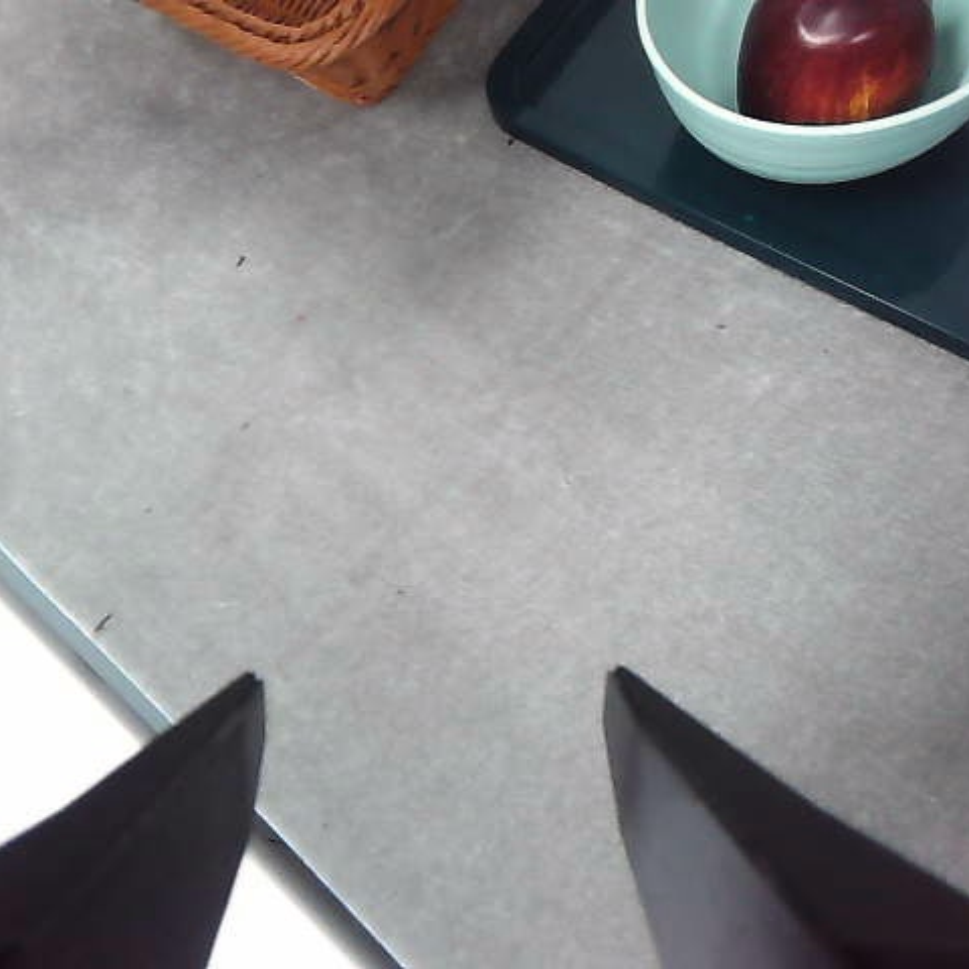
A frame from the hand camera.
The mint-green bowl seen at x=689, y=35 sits 32 cm from the camera.
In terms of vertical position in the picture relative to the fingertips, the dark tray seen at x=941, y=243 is further up.
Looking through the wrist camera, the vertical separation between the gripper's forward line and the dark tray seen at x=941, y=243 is 4 cm up.
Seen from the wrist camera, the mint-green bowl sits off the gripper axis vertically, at 10 cm up.
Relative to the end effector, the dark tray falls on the right.
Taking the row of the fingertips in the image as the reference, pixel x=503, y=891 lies below it.
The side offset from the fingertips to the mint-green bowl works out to 9 cm right.
